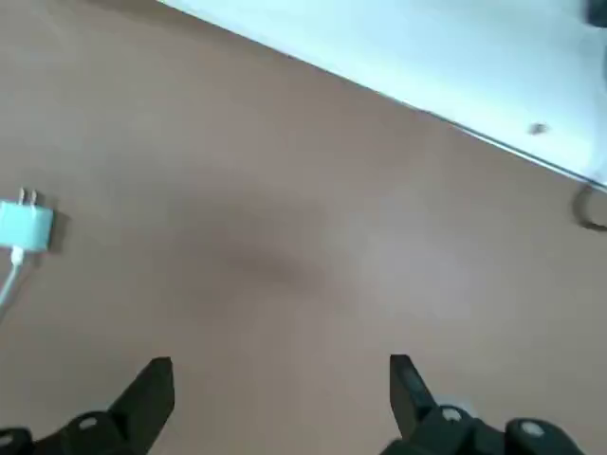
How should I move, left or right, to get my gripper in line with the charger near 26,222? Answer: My answer: left.
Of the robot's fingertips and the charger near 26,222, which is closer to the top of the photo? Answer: The charger near 26,222 is closer to the top edge than the robot's fingertips.
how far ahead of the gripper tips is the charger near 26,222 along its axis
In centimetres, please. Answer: Around 21.3 centimetres to go.
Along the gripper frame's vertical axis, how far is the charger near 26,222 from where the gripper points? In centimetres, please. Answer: Go 3.7 centimetres up.
